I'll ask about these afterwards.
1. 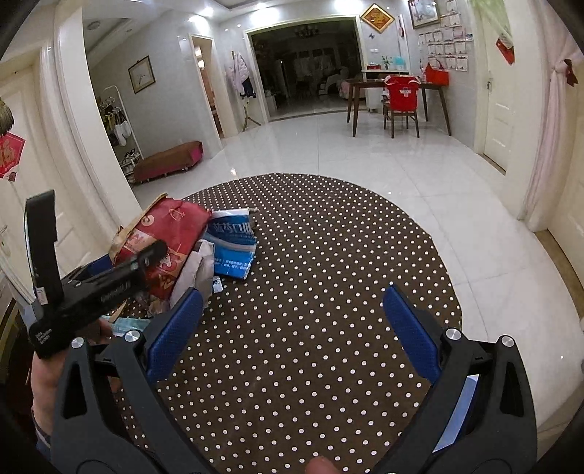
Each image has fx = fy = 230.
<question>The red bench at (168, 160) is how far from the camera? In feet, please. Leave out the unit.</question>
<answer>9.8</answer>
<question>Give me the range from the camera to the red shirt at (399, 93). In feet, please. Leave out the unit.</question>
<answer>7.1</answer>
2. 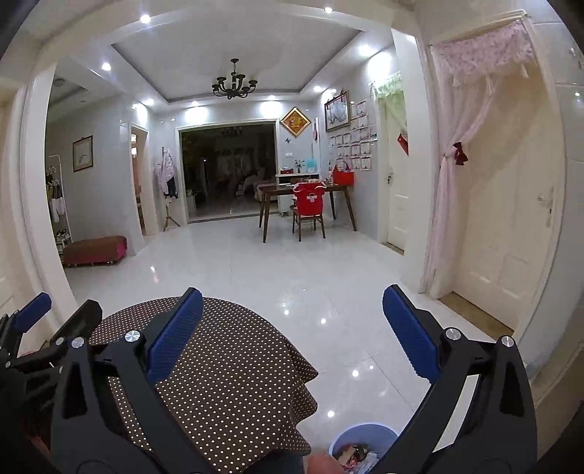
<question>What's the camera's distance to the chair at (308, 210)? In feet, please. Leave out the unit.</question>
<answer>10.5</answer>
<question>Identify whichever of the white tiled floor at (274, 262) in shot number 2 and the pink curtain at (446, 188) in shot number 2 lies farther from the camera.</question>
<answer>white tiled floor</answer>
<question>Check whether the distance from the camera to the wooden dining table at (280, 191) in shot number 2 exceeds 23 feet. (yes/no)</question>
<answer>no</answer>
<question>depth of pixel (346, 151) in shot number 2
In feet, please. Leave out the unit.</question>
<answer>11.8</answer>
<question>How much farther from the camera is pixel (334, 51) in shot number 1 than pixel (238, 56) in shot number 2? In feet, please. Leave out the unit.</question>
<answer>4.6</answer>
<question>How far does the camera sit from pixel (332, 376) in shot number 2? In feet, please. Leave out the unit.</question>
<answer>3.4</answer>
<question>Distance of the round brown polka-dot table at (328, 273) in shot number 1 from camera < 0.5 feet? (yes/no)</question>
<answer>no</answer>
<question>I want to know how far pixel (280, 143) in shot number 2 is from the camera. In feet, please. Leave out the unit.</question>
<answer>15.9</answer>
